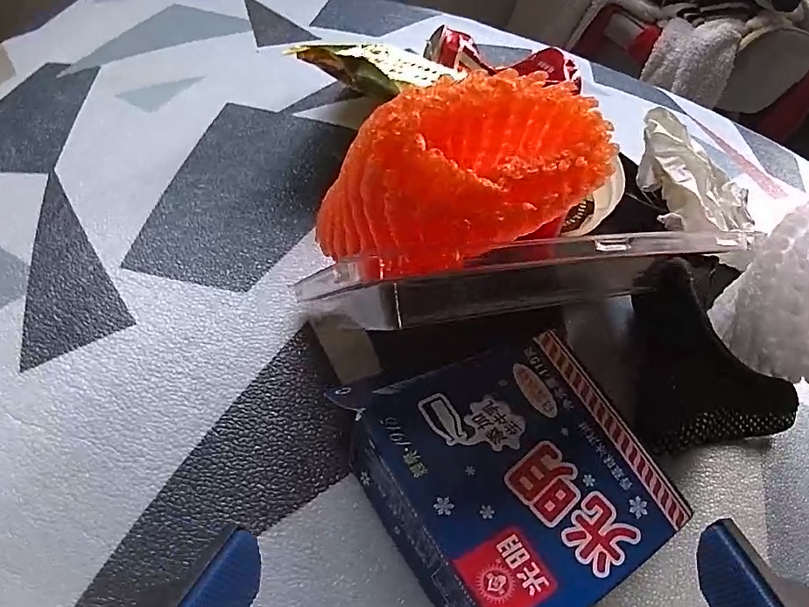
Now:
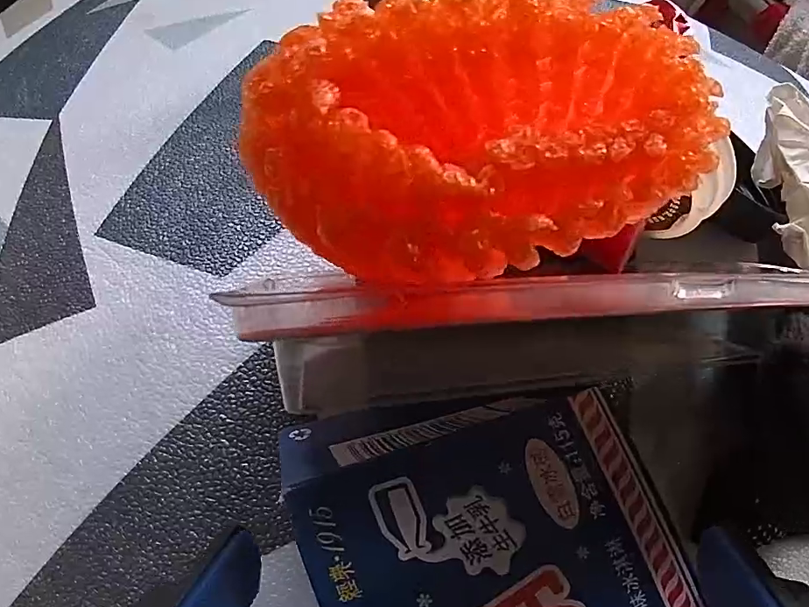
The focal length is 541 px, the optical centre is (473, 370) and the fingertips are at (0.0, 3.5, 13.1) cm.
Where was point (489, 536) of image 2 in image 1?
[502, 425]
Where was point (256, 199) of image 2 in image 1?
[260, 232]
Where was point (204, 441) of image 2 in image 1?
[256, 414]
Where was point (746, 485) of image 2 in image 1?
[662, 375]
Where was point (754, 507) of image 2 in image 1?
[673, 395]
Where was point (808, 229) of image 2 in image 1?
[685, 215]
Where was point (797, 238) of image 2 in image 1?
[677, 223]
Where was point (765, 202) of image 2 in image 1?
[649, 201]
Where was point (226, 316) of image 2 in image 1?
[255, 319]
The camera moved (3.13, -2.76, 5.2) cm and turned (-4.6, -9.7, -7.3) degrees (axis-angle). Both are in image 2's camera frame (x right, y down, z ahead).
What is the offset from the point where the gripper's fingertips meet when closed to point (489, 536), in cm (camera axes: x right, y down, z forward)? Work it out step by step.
Match in image 1: (502, 425)
Lens distortion: small
Corrected for the turn = (502, 425) rotated by (4.6, 9.7, 7.3) degrees = (590, 391)
Parallax in y = 391 - 536 = -145 px
Pixels from centre = 391 - 370 = 21 px
Depth = (focal length * move down - pixels from centre * move ahead) / parallax = (541 * (-2.76) - 21 * 5.2) / (-145) = (-1493.16 - 109.2) / (-145) = -1602.36 / (-145) = 11.1 cm
Right of the camera = (x - centre x) * depth / focal length = (489 - 473) * 11.1 / 541 = 0.3 cm
Down from the camera = (y - centre y) * depth / focal length = (536 - 370) * 11.1 / 541 = 3.4 cm
From the fingertips = (right, down, depth) - fingertips = (0.3, 3.4, 11.1) - (0.0, 3.5, 13.1) = (0.3, -0.1, -2.0) cm
Between the fingers? yes
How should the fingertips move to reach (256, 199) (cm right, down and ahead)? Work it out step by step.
Match in image 1: (260, 232)
Lens distortion: large, but it has little effect on this depth
Corrected for the turn = (260, 232) rotated by (4.6, 9.7, 7.3) degrees = (377, 173)
Parallax in x = 377 - 256 = 121 px
Pixels from centre = 377 - 473 = -96 px
Depth = (focal length * move right - pixels from centre * move ahead) / parallax = (541 * 3.13 - (-96) * 5.2) / 121 = (1693.33 - (-499.2)) / 121 = 2192.53 / 121 = 18.1 cm
Right of the camera: about -8.0 cm
Down from the camera: about -6.3 cm
From the fingertips = (right, down, depth) - fingertips = (-8.0, -6.3, 18.1) - (0.0, 3.5, 13.1) = (-8.0, -9.8, 5.0) cm
Between the fingers? no
